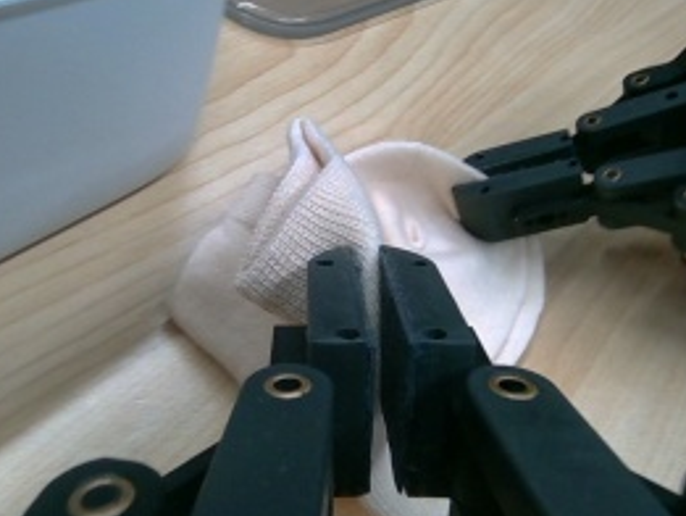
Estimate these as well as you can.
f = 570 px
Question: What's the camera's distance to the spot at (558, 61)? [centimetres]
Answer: Its depth is about 31 centimetres.

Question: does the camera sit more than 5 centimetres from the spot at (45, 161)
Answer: yes

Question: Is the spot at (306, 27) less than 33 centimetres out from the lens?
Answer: yes

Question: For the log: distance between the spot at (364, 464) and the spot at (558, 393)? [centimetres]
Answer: ~3 centimetres

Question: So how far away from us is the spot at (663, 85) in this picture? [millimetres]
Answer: The depth is 188 millimetres.

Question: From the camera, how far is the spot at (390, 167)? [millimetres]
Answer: Somewhere near 183 millimetres.

